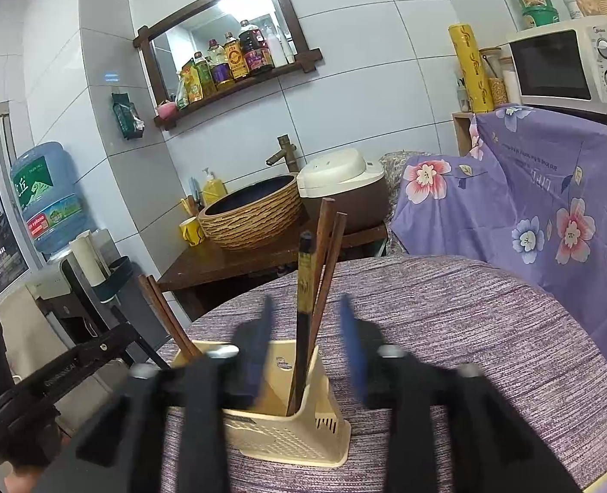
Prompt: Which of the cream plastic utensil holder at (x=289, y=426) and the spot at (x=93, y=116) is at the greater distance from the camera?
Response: spot at (x=93, y=116)

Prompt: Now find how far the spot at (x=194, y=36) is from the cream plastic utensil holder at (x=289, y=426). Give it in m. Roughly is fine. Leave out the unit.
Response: 1.34

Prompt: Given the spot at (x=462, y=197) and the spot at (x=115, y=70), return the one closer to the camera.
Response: spot at (x=462, y=197)

